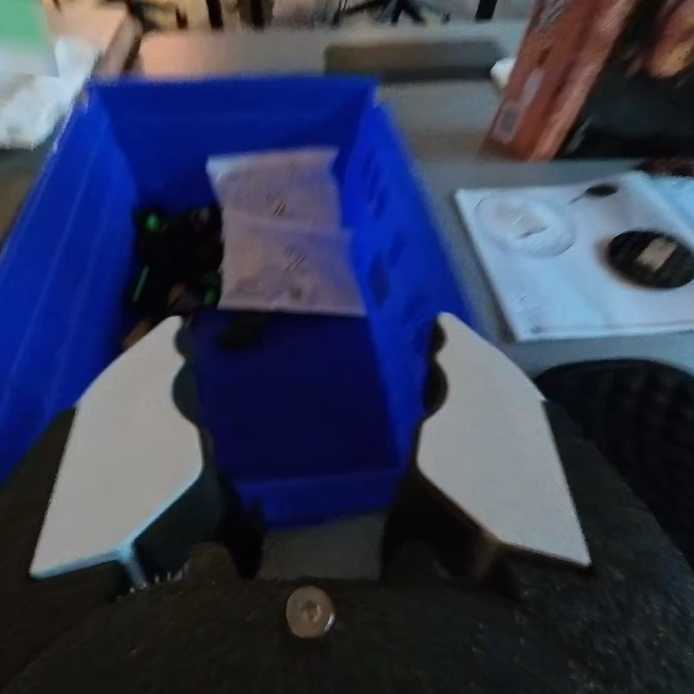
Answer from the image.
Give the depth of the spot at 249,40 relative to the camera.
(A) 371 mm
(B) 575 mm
B
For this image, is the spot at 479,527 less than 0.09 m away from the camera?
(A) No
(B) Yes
B
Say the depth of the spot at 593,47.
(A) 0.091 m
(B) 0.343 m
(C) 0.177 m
B
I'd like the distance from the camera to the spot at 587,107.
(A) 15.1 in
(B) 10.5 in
A
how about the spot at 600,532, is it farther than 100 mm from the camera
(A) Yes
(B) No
B
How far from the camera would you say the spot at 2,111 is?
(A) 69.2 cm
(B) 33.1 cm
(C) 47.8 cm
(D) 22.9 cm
B
